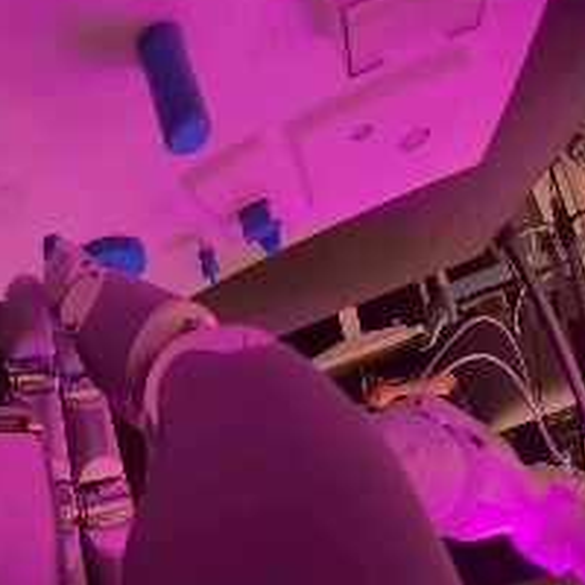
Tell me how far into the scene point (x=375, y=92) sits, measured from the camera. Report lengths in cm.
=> Roughly 22.5 centimeters.
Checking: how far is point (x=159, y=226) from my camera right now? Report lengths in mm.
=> Roughly 268 millimeters.
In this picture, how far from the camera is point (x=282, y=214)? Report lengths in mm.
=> Roughly 319 millimeters.
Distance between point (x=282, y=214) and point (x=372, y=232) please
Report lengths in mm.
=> Roughly 170 millimeters.
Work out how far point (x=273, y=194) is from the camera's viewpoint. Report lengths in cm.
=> Roughly 28.6 centimeters.
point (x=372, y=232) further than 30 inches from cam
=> Nope.
